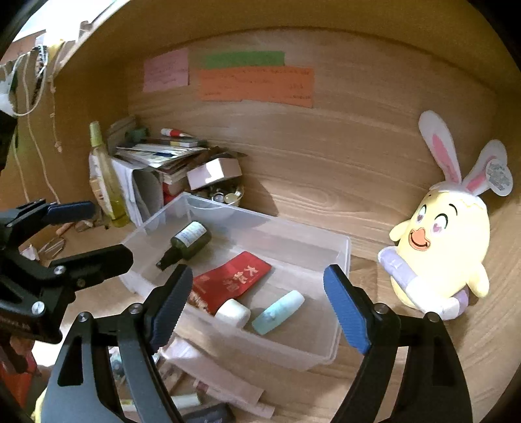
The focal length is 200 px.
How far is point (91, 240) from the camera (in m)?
0.311
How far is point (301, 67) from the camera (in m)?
0.236
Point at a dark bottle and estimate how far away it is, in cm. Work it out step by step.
Pixel: (187, 243)
Endpoints: (173, 237), (191, 258)
Span in the image = √((191 - 173)² + (258 - 237)²) = 28 px
Physical span ≈ 3.9 cm
Depth = focal length · physical span / span in the image = 200 · 3.9 / 28 = 27.9 cm
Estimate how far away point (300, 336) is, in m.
0.202
